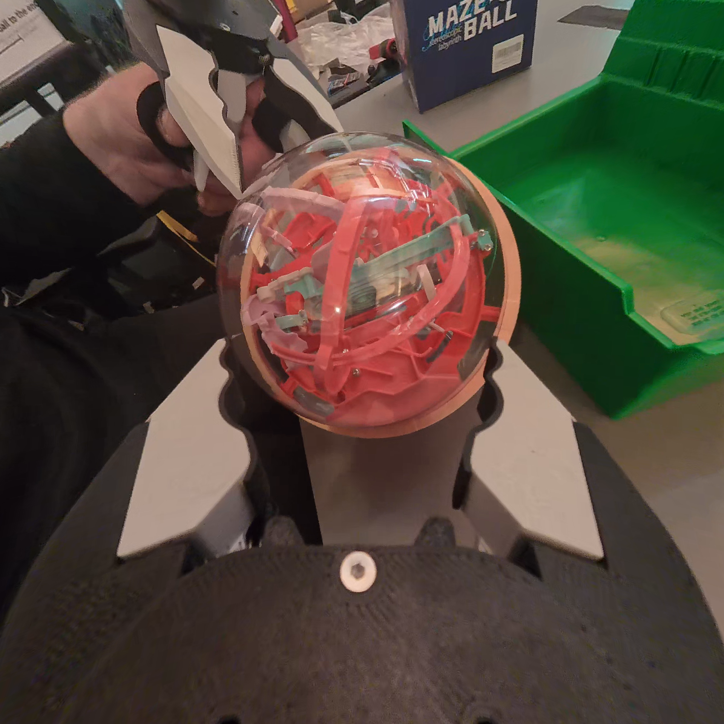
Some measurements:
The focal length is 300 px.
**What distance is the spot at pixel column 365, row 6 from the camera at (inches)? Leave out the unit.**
35.4

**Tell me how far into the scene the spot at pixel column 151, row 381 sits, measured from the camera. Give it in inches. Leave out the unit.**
13.1

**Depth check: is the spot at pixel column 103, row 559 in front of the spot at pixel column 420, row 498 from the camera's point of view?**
yep

